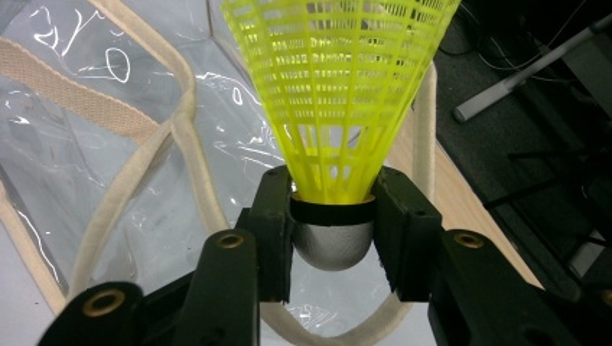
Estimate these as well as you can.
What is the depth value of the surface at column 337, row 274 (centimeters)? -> 29.9 centimeters
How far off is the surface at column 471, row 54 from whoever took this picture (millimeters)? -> 1472 millimeters
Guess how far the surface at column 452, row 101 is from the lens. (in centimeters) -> 133.8 centimeters
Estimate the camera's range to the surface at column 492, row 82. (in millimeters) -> 1447 millimeters
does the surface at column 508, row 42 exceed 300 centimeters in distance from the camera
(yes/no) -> no
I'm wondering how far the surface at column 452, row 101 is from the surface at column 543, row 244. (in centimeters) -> 66.6 centimeters
